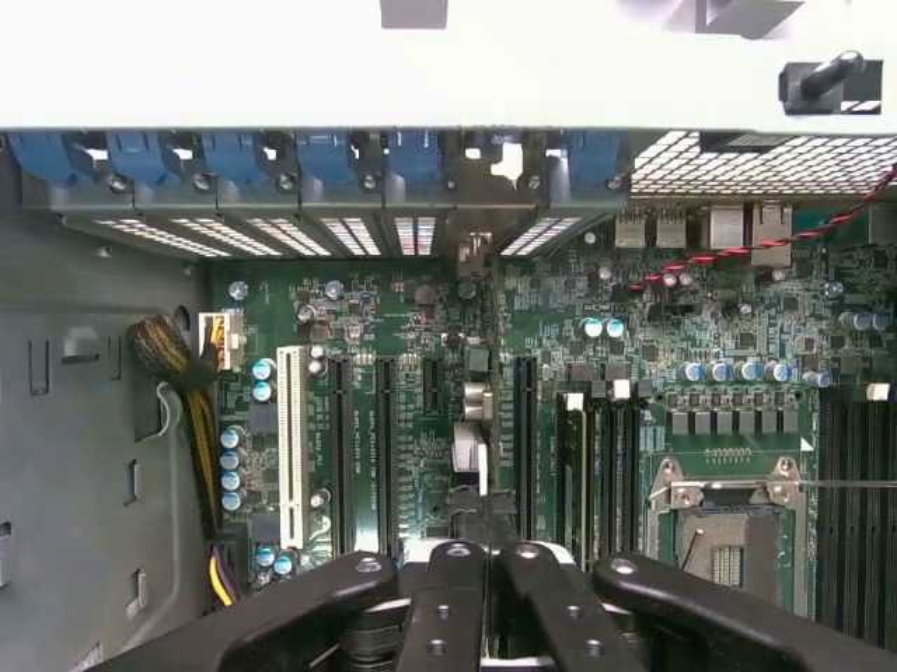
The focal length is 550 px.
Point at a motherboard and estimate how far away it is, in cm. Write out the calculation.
Position in the image: (637, 399)
Edge pixels: (219, 390), (825, 422)
Apparent size = sqrt((825 - 219)^2 + (422 - 390)^2) = 607 px
Physical size ≈ 27.8 cm
Depth = focal length * physical size / apparent size = 550 * 27.8 / 607 = 25.2 cm
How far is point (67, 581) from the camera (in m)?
0.151
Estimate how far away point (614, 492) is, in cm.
24.9
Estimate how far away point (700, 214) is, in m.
0.230
